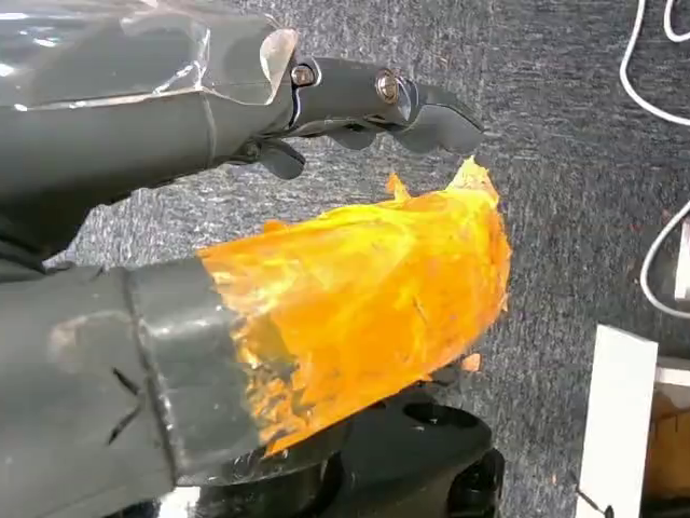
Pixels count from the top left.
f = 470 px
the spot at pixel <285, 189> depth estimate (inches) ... 27.7
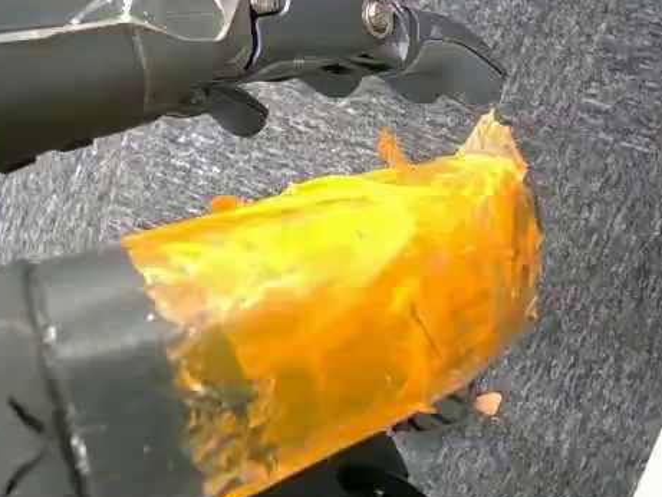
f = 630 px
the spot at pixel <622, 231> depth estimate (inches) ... 22.8
